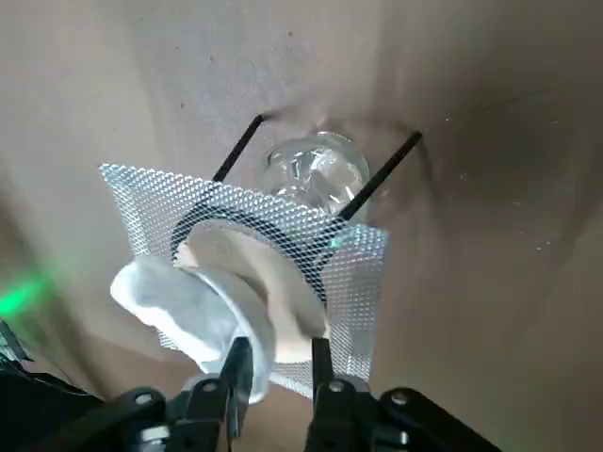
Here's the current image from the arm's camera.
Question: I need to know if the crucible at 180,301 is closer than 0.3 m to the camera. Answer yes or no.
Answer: yes

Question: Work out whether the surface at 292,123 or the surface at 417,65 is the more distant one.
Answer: the surface at 292,123

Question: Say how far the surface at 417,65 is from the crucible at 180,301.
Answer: about 0.175 m

